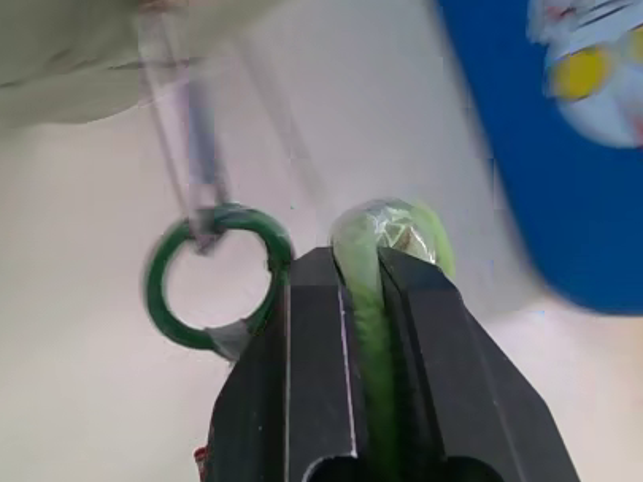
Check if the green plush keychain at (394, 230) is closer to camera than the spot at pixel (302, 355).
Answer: no
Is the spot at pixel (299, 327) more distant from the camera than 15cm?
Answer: no
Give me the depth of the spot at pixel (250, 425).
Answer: 6.2cm
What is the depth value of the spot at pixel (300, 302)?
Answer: 7.3cm
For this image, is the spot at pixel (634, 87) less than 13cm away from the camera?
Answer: no
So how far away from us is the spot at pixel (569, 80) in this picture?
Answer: 27.8cm
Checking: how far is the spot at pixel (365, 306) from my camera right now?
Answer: 8.0cm
